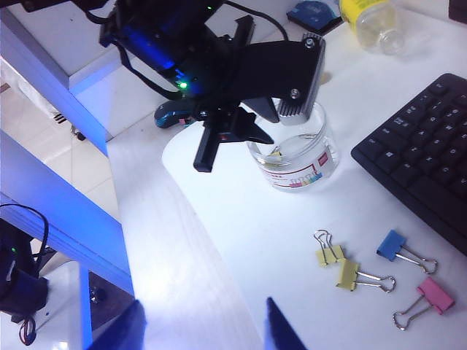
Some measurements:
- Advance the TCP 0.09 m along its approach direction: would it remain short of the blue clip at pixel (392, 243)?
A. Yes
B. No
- A. Yes
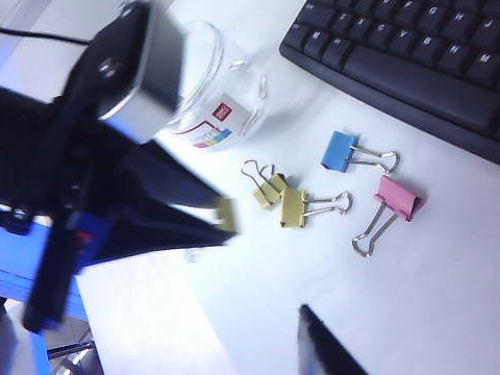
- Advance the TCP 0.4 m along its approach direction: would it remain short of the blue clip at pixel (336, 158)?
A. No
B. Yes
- A. No
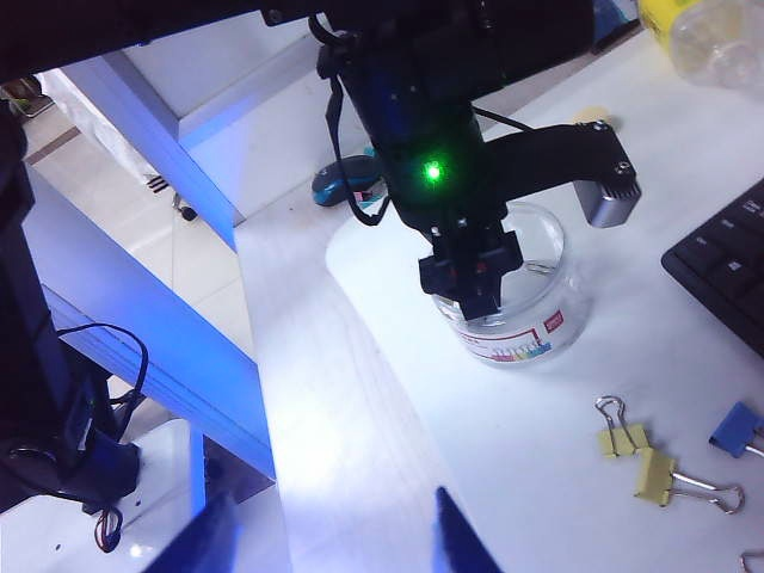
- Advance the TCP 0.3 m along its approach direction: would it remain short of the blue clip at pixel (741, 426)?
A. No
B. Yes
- A. No
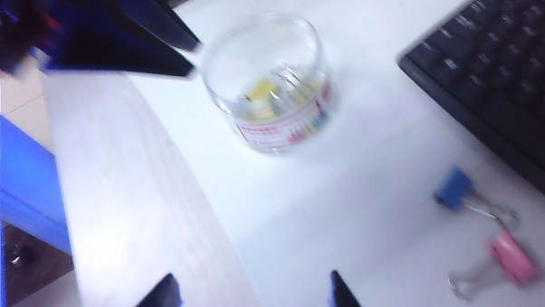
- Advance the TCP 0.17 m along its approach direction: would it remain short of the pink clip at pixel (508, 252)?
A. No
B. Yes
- A. No
